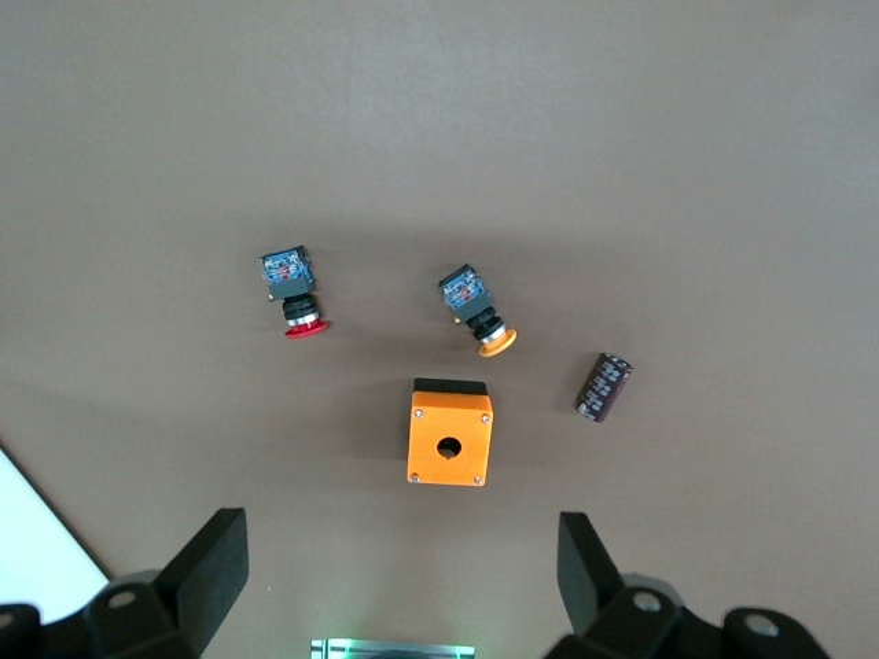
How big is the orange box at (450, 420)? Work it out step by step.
Actual size ~ 9.6 cm
Endpoints: (447, 483), (453, 380)
Apparent size = sqrt((453 - 447)**2 + (483 - 380)**2) = 103 px
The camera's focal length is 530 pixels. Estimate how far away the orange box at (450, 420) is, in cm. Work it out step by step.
Depth = focal length * actual size / apparent size = 530 * 9.6 / 103 = 49.4 cm
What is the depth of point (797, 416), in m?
0.545
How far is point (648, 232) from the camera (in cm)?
47.9
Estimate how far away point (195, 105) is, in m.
0.436
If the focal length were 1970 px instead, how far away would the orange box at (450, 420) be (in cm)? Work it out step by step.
Depth = focal length * actual size / apparent size = 1970 * 9.6 / 103 = 183.6 cm
